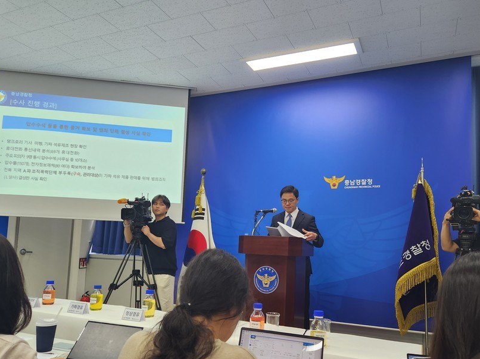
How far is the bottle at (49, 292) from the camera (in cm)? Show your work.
Edge pixels: (49, 280), (48, 305)
True size ≈ 19.5 cm
Size in the image = √((49 − 48)² + (305 − 280)²) = 25 px
Focal length ≈ 380 px
Distance = focal length × true size / size in the image = 380 × 19.5 / 25 = 296.4 cm
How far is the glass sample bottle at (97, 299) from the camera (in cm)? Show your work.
Edge pixels: (97, 284), (96, 310)
True size ≈ 19.4 cm
Size in the image = √((97 − 96)² + (310 − 284)²) = 26 px
Distance = focal length × true size / size in the image = 380 × 19.4 / 26 = 283.5 cm
